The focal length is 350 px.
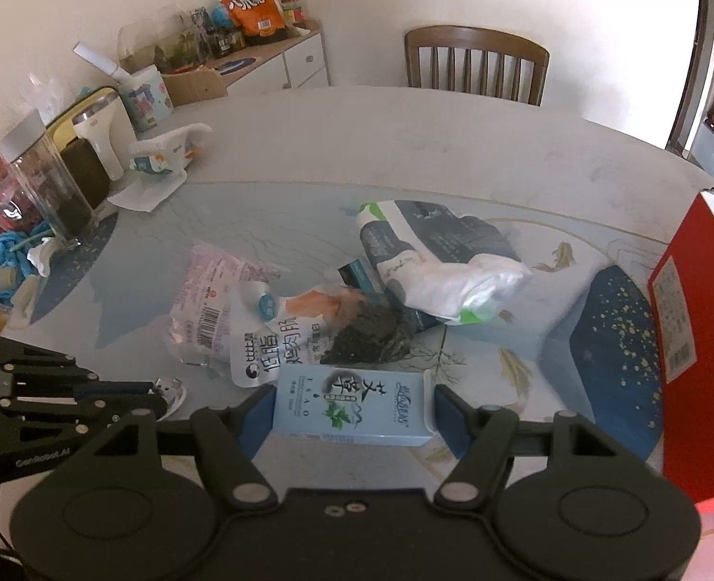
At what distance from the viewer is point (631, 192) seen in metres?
0.328

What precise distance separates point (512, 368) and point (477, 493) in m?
0.183

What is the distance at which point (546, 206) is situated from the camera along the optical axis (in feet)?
1.036

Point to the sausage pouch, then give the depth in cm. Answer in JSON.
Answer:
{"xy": [284, 341], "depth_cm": 22.5}

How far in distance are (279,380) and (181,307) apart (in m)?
0.131

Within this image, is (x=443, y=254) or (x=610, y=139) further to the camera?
(x=610, y=139)

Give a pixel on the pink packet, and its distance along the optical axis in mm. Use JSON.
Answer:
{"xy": [213, 293], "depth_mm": 227}

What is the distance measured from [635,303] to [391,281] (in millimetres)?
228

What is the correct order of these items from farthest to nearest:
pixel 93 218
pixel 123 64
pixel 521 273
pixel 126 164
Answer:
pixel 123 64, pixel 126 164, pixel 93 218, pixel 521 273

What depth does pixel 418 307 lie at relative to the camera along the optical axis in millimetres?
188

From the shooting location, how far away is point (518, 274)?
7.81 inches

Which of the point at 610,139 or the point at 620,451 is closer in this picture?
the point at 620,451

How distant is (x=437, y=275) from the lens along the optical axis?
0.182 meters

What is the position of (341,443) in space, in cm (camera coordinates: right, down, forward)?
(-1.0, 9.2, 19.8)

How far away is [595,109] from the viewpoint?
901mm

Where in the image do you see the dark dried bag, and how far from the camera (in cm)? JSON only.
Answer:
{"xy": [370, 334], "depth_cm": 21.2}

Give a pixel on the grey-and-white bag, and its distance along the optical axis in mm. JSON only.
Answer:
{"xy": [436, 265], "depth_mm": 184}

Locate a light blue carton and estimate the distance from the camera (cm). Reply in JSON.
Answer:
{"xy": [353, 405], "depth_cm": 12.6}

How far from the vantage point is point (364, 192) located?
34.8 centimetres

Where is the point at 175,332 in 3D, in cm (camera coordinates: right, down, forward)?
(-12.6, 2.8, 22.1)

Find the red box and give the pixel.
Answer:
[691,317]

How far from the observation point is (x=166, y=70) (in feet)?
2.282

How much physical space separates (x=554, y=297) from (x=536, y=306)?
2.0 centimetres
